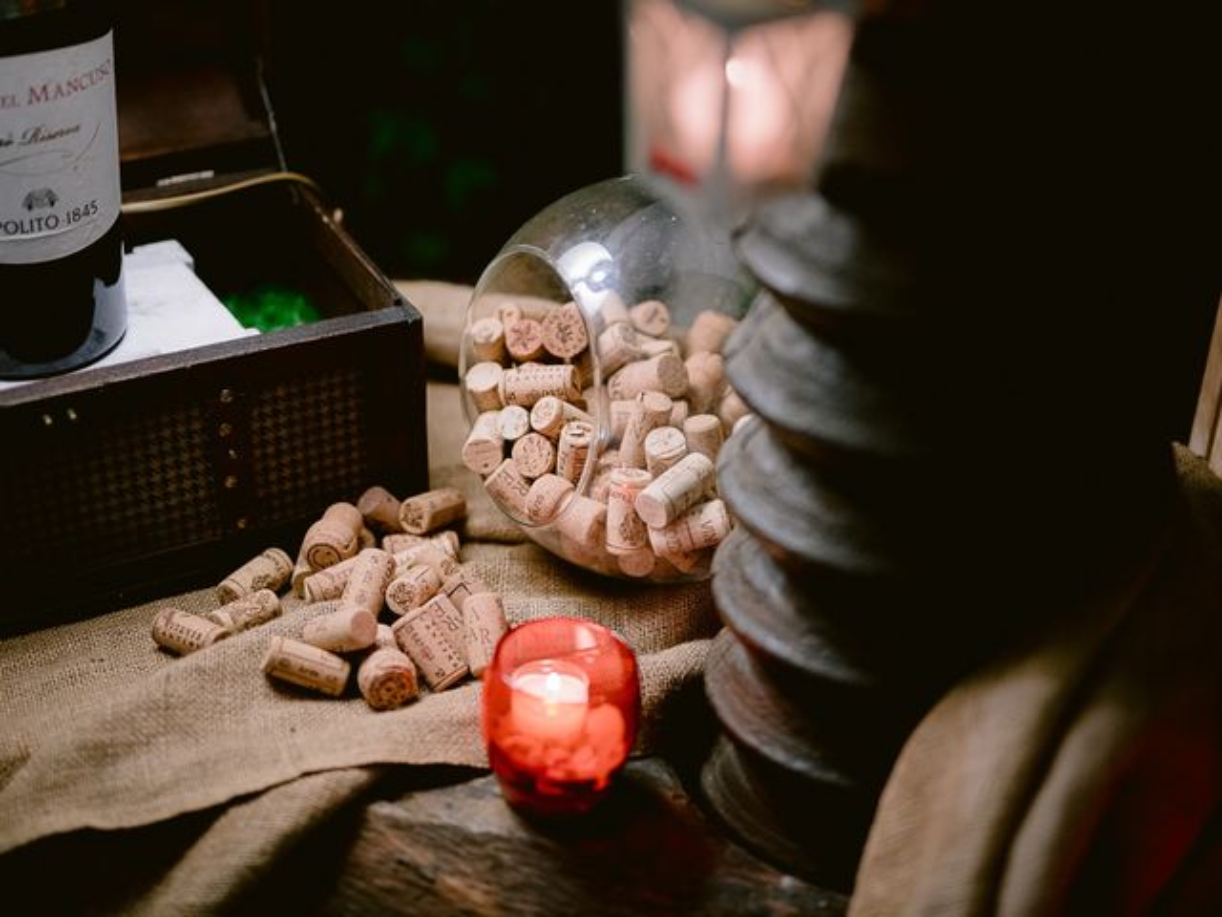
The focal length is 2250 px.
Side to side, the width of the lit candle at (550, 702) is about 3.8 cm.
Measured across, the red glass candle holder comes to 6.9 cm.
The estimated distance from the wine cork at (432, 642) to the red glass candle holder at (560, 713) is 13.7 cm.
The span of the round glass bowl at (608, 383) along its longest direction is 20.4 cm.
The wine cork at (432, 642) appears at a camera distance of 111.7 cm.
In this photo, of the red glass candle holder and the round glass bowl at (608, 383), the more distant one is the round glass bowl.
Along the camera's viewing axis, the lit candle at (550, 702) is 99.9 cm out.
